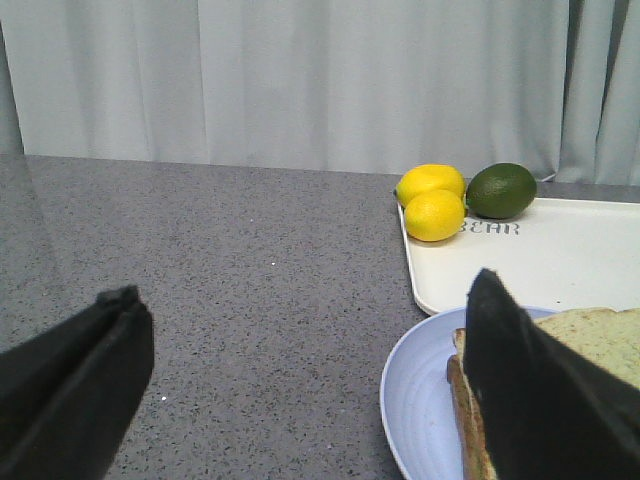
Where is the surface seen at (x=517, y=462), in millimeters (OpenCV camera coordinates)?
(34, 43, 86)

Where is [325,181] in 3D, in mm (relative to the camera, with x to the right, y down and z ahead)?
(7, -53, 720)

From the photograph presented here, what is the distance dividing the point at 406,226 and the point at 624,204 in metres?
0.312

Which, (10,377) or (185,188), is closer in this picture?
(10,377)

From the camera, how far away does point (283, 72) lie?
0.698 metres

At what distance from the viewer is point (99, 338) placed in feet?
0.266

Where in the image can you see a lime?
[503, 190]

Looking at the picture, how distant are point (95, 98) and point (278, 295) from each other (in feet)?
1.540

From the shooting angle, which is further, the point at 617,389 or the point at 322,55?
the point at 322,55

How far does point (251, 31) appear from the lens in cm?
67.4

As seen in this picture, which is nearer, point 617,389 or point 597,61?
point 617,389

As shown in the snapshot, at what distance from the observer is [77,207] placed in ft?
2.025

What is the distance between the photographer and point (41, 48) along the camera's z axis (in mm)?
703

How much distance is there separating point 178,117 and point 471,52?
0.428m

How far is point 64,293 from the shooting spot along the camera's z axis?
453 mm

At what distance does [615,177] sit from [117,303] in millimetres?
802

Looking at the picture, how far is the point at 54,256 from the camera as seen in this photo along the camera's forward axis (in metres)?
0.511

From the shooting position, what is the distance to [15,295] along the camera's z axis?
44.9 centimetres
